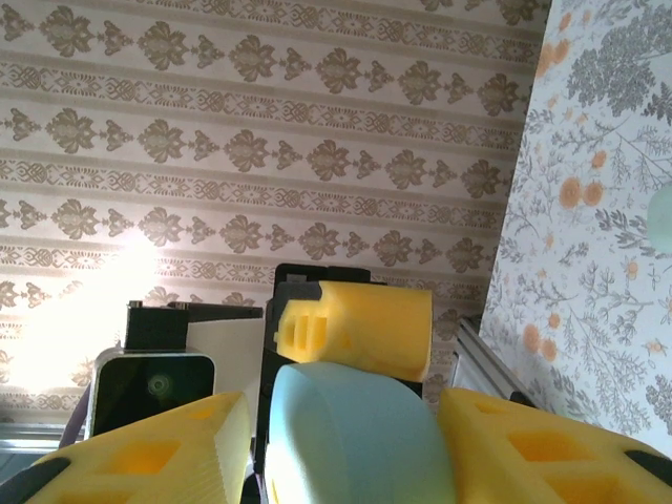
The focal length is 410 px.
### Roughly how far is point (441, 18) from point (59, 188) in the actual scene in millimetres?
675 millimetres.

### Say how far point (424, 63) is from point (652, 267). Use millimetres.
453 millimetres.

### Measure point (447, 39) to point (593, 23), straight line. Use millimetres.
220 millimetres.

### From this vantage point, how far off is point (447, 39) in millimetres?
656 millimetres.

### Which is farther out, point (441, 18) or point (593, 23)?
Point (441, 18).

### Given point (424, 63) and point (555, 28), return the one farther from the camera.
Point (424, 63).

